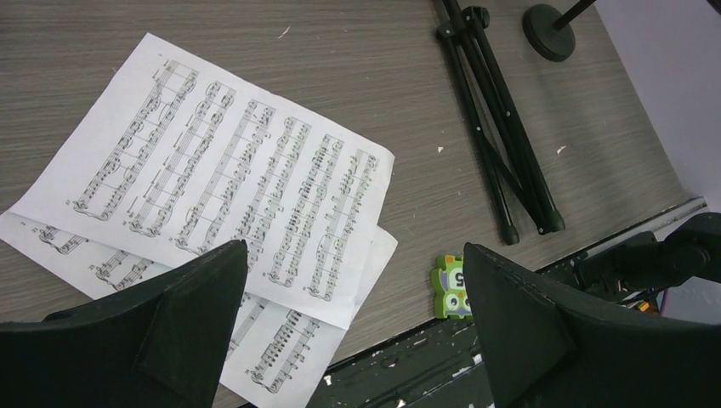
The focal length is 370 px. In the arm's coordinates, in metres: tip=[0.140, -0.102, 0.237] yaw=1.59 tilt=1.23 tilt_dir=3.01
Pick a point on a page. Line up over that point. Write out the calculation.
Page: at (196, 165)
Spot straight below the gripper: (270, 294)
Offset right in the picture ≈ -0.078 m
Offset up in the picture ≈ 0.121 m
Picture right, in the arm's axes = (cos(yaw), sin(yaw)) = (cos(1.59), sin(1.59)) = (-0.019, 1.000)
Picture up, in the arm's axes = (-sin(yaw), cos(yaw)) = (-1.000, -0.019)
Move = offset right · picture right + offset up · picture up = -0.078 · (-0.019, 1.000) + 0.121 · (-1.000, -0.019) = (-0.120, -0.080) m
Goal = tip + move = (0.140, -0.102) + (-0.120, -0.080) = (0.020, -0.182) m
Length of the move = √((-0.120)² + (-0.080)²) = 0.144 m
Lined up to begin with (within 0.02 m)? 0.144 ≥ 0.02, so no
